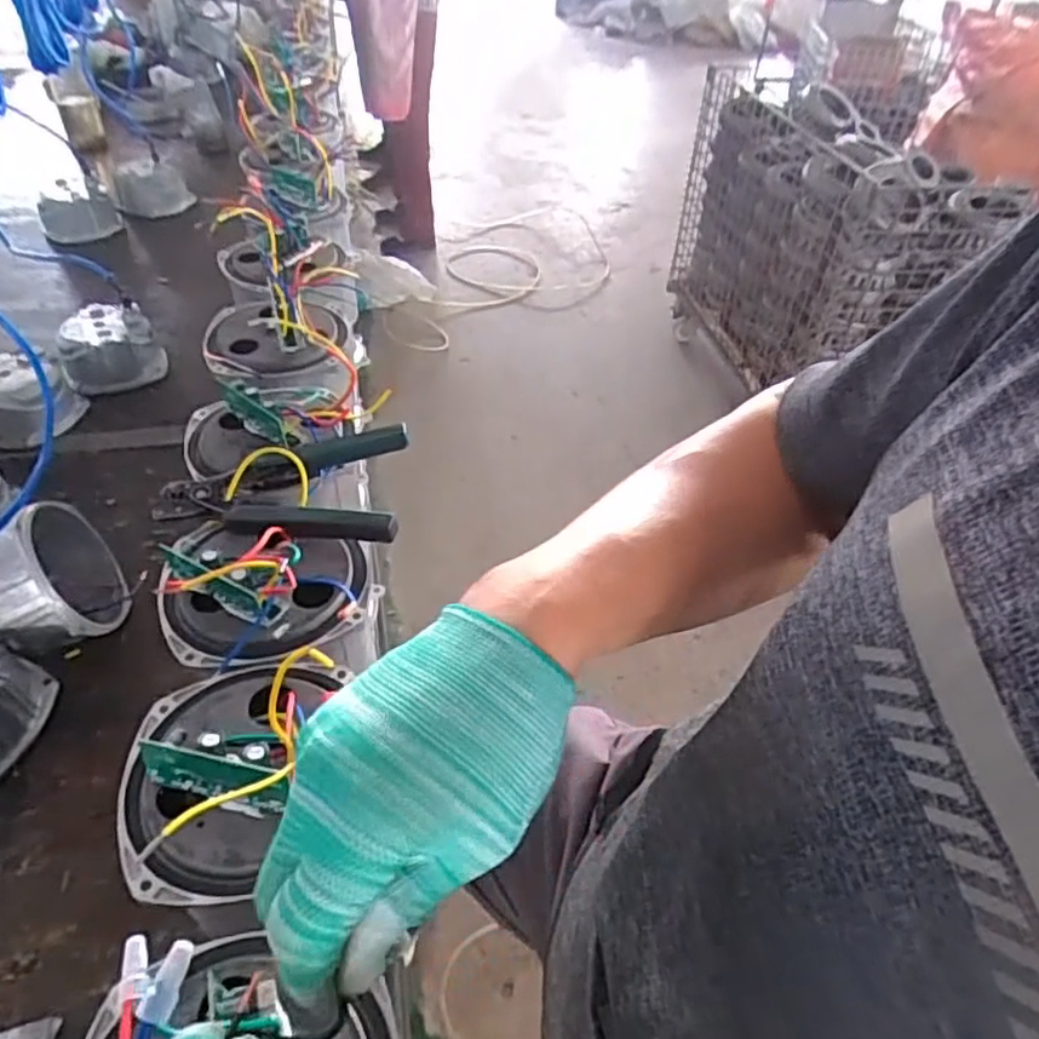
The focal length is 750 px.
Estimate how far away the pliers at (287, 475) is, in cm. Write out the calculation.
Edge pixels: (154, 508), (397, 524)
True size across the view ≈ 17.3 cm
Size in pixels = √((397 - 154)² + (524 - 508)²) = 244 px
Depth = focal length · true size / size in pixels = 750 · 17.3 / 244 = 53.2 cm
